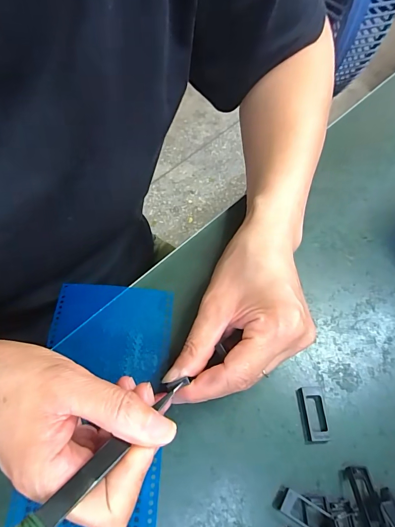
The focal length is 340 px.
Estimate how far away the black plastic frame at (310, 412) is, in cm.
23.7
